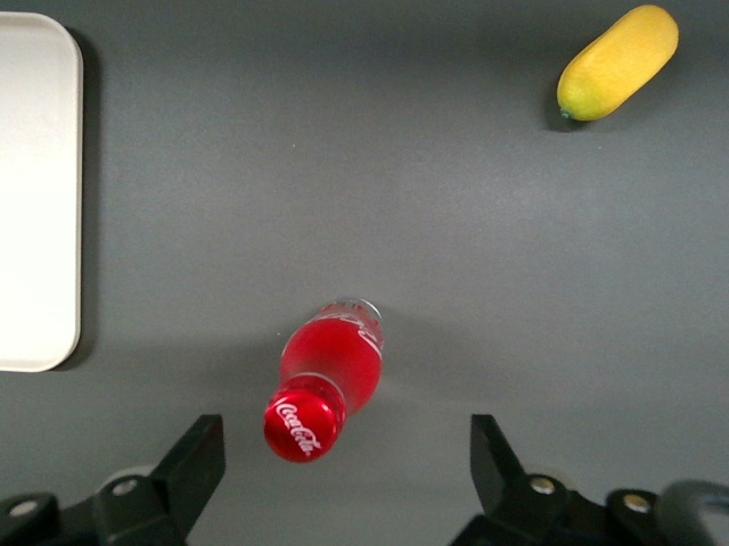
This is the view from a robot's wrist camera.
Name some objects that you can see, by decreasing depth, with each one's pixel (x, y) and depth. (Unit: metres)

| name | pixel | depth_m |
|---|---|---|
| white tray | [41, 71] | 0.330 |
| yellow zucchini | [607, 72] | 0.286 |
| red coca-cola bottle | [330, 365] | 0.180 |

